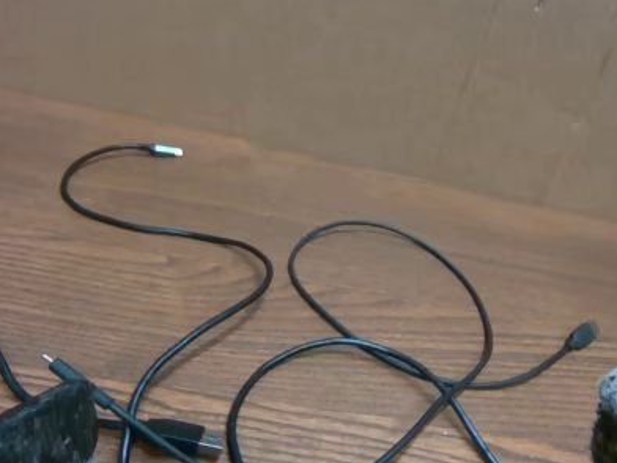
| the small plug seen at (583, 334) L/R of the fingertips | right |
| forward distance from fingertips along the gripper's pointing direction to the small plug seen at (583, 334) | 26.6 cm |
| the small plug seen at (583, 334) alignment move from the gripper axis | 18.8 cm to the right; 18.7 cm down |
